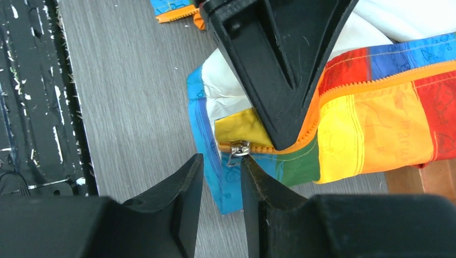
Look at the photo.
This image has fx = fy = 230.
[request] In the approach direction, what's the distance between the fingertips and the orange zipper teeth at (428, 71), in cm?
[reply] 8.8 centimeters.
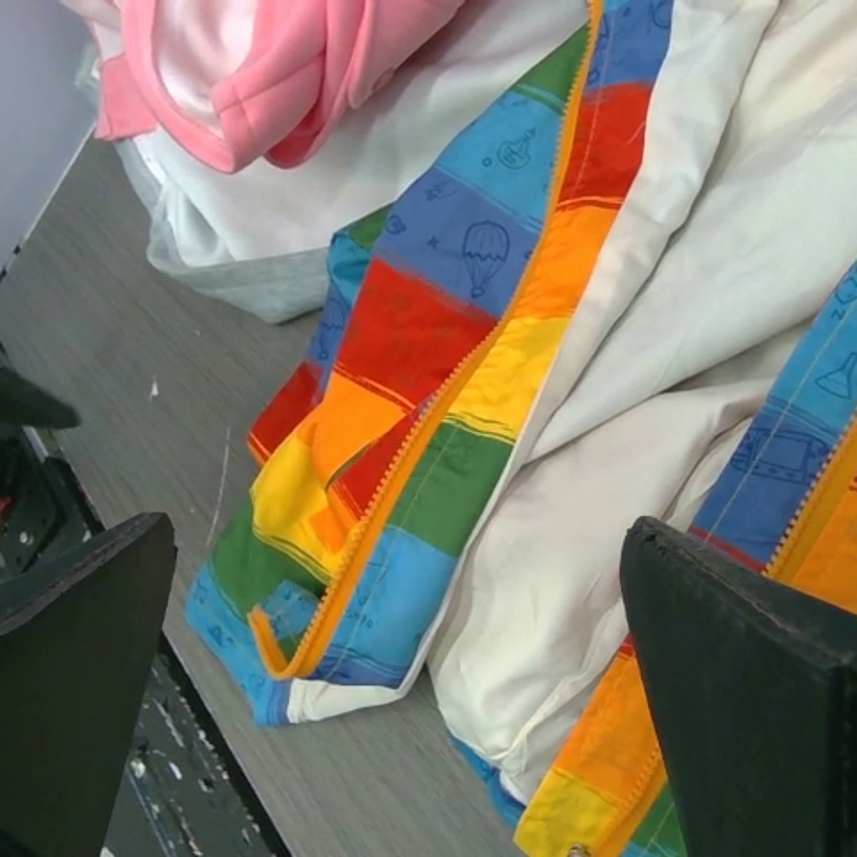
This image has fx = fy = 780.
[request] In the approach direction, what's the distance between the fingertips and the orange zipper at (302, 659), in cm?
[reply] 4.8 centimeters.
